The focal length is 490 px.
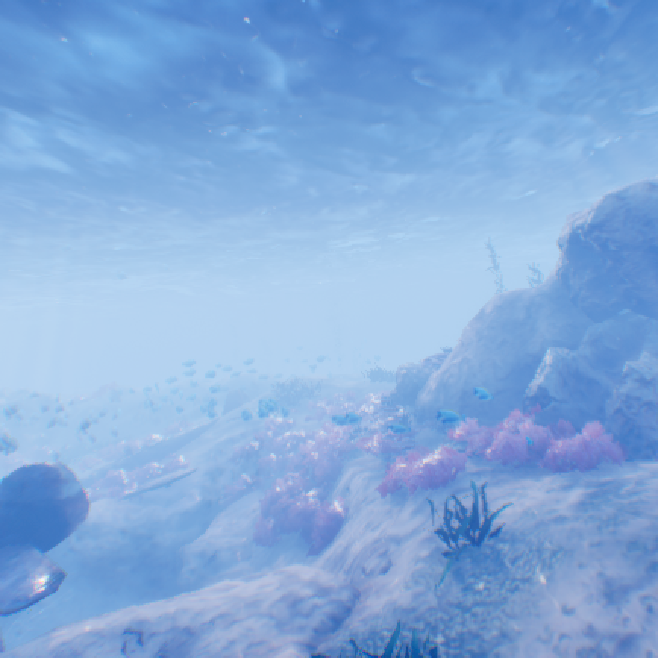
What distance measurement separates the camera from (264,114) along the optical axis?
1550 cm

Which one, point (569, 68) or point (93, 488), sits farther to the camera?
point (93, 488)

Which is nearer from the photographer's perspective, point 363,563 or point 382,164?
point 363,563

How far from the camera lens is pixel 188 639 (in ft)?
29.4

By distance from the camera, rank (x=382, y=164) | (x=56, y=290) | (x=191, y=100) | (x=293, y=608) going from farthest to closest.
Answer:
(x=56, y=290)
(x=382, y=164)
(x=191, y=100)
(x=293, y=608)

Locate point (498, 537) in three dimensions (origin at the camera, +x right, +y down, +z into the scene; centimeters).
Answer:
(300, 363, 844)

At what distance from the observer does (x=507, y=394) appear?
15.4 meters

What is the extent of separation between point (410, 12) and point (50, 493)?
13150 millimetres

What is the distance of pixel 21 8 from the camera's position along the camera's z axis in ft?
33.2

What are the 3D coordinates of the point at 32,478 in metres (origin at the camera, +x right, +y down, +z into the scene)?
(-5.89, 2.97, 10.69)

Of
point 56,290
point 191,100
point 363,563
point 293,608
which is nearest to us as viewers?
point 293,608

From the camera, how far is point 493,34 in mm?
11704

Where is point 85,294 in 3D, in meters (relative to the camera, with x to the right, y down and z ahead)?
(-27.07, -4.05, 57.96)

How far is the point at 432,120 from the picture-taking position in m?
16.8

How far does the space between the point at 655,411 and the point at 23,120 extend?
19237 mm

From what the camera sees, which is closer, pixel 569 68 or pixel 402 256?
pixel 569 68

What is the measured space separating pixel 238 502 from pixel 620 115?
21139 mm

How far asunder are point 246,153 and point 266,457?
486 inches

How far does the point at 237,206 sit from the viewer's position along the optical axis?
86.1 feet

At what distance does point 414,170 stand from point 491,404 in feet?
40.2

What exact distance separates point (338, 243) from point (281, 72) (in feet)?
88.9

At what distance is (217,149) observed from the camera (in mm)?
18119

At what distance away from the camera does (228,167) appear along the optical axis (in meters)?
20.1
